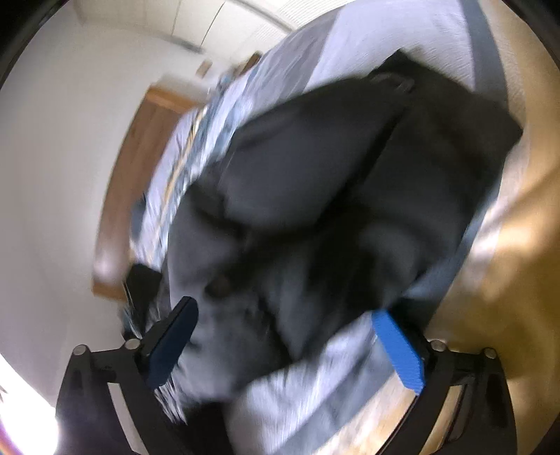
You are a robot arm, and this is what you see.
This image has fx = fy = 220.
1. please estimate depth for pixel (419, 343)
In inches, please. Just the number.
2.5
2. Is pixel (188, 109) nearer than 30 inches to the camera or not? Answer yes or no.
no
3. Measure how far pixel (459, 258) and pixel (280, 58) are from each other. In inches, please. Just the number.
13.6
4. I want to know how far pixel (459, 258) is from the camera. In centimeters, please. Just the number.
6.4
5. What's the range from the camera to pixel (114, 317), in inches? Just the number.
60.4
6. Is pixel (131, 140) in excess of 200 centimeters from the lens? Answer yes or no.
no
